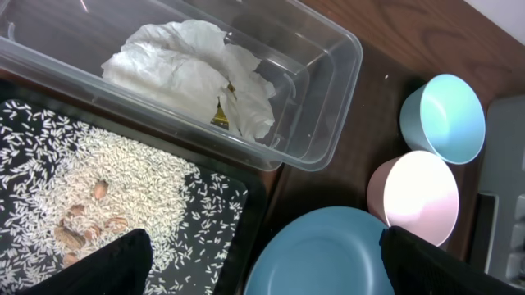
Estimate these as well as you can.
**Question:** For the fingers to point straight at the black tray located at <232, 274>, how much horizontal and vertical travel is needed? Reply in plain English.
**Answer:** The alignment correction needed for the black tray located at <232, 274> in the end effector's frame is 3.4 cm left and 17.6 cm down.

**Question:** How far apart are the jaw tips and the light-blue bowl located at <441, 118>? Reply in plain English.
**Answer:** The distance separating the light-blue bowl located at <441, 118> from the fingertips is 40.4 cm.

**Question:** Forward distance along the gripper's axis, fingertips to the black tray located at <232, 274>? Reply in plain English.
**Answer:** The black tray located at <232, 274> lies ahead of the gripper tips, along the gripper axis, by 12.7 cm.

